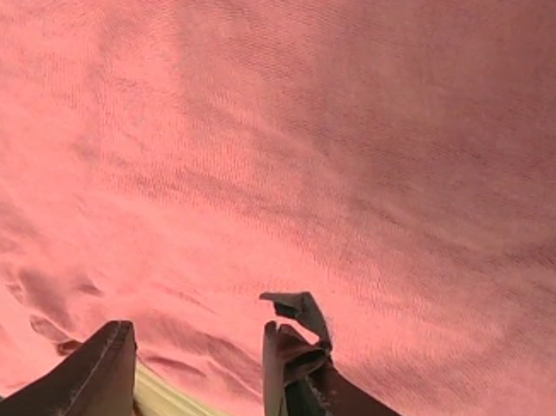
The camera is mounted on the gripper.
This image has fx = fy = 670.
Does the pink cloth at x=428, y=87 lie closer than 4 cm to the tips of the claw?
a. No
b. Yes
a
